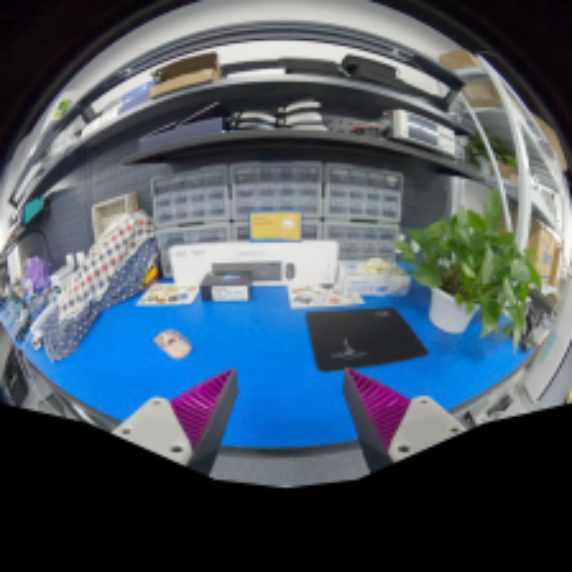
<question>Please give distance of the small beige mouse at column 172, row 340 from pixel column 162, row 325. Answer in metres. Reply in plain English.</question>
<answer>Roughly 0.103m.</answer>
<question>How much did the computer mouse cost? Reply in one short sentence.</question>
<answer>I can't tell what the mouse cost from a photo.</answer>
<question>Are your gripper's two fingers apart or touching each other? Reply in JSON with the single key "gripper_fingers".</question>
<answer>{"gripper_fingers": "apart"}</answer>
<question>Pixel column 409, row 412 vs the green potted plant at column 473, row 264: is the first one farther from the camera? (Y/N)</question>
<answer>N.</answer>
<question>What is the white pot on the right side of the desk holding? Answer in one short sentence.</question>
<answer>A leafy green plant is in the white pot.</answer>
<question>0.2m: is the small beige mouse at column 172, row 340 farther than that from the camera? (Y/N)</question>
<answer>Y.</answer>
